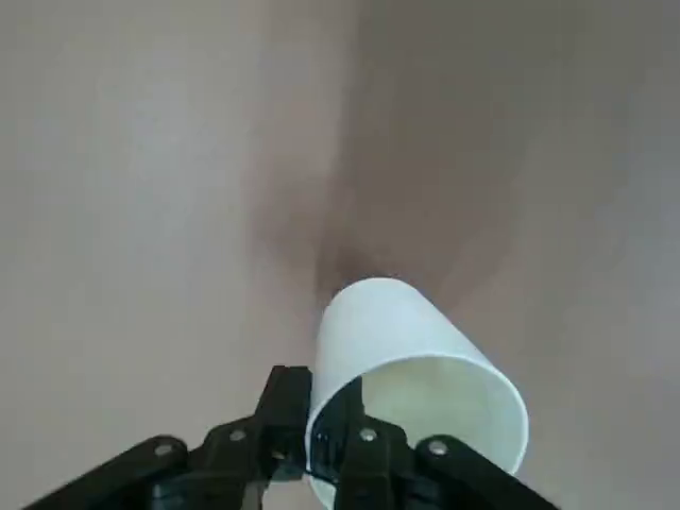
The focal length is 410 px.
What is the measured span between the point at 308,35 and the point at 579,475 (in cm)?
33.5

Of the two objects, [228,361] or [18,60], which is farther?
[228,361]

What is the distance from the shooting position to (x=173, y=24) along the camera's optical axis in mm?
164

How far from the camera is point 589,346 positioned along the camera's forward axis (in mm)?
249

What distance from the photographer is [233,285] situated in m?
0.210

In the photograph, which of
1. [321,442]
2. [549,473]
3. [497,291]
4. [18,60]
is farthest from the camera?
[549,473]

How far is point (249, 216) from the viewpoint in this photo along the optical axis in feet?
0.647

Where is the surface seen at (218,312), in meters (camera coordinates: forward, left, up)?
(0.215, 0.066, -0.028)

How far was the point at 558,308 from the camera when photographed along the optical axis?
0.236 m

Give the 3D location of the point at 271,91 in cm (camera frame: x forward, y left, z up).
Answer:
(17.7, 3.1, 7.2)

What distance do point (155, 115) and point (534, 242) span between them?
0.640ft

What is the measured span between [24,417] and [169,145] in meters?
0.179

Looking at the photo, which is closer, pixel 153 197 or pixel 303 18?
pixel 303 18

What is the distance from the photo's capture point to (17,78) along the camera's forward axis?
6.52 inches

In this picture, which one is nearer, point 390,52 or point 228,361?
point 390,52

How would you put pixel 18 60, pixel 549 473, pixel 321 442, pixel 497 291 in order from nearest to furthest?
1. pixel 321 442
2. pixel 18 60
3. pixel 497 291
4. pixel 549 473

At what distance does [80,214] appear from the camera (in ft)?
0.619

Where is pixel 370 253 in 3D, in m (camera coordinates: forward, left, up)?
(0.211, -0.014, 0.003)

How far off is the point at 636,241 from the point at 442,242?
11.1cm

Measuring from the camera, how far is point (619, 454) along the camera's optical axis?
0.290m

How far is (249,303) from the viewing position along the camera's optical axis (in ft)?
0.705

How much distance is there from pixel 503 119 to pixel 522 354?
0.139 m

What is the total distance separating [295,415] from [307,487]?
7.55 inches
